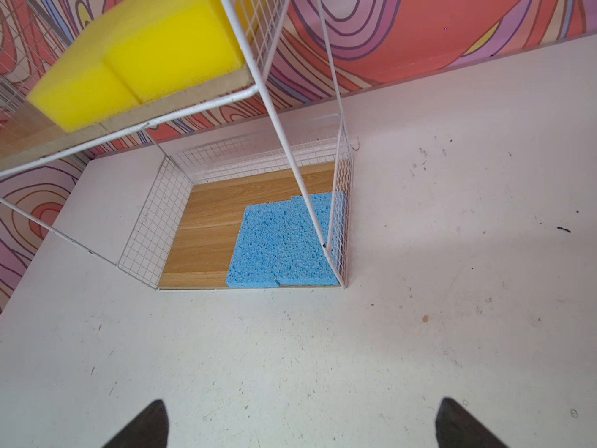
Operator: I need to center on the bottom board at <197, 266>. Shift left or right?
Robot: Left.
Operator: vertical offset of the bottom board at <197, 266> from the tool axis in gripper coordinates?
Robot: 12.4cm down.
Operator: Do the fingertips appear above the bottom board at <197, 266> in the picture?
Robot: No.
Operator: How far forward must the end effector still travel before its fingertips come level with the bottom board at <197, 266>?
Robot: 31.6cm.
